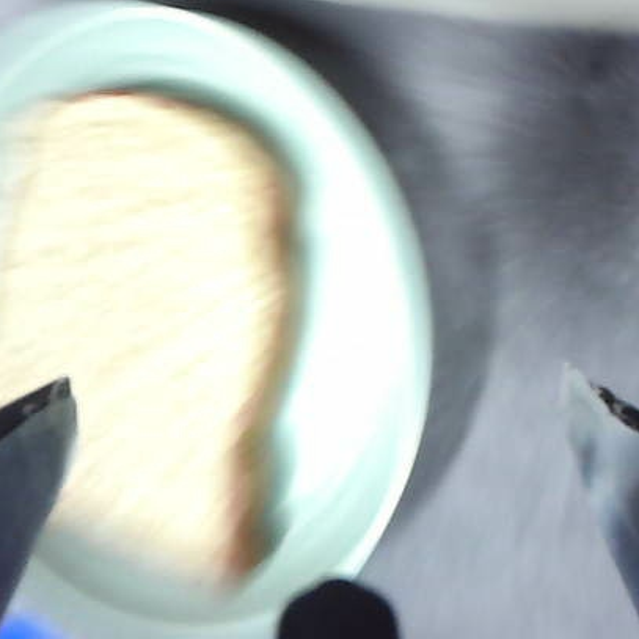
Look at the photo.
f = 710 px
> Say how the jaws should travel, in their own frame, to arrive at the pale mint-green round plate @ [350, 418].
Right 0.8 centimetres; down 4.9 centimetres; forward 6.7 centimetres
